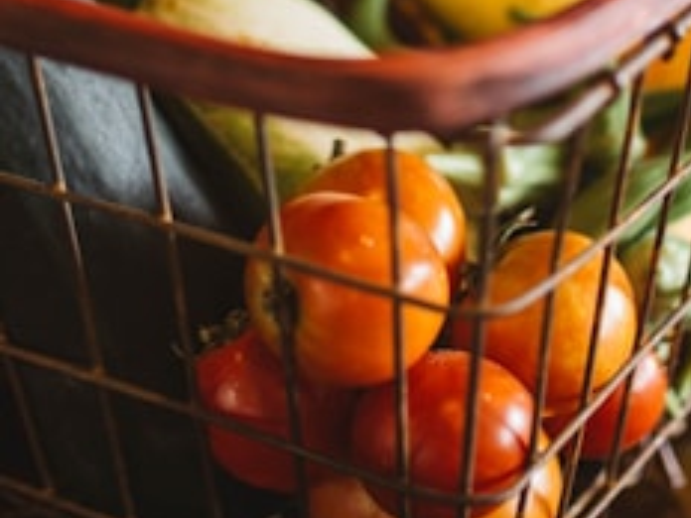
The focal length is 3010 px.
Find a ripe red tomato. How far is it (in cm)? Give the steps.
Pixel: (346, 290)
Edges: (257, 239), (436, 337)
Size in pixels = √((436 - 257)² + (337 - 239)²) = 204 px
True size ≈ 6.1 cm
Distance = focal length × true size / size in pixels = 3010 × 6.1 / 204 = 90.0 cm
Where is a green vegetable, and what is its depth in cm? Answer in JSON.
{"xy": [272, 31], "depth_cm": 106.3}
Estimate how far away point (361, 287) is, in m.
0.883
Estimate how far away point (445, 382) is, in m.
0.926
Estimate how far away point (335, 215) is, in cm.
90.9
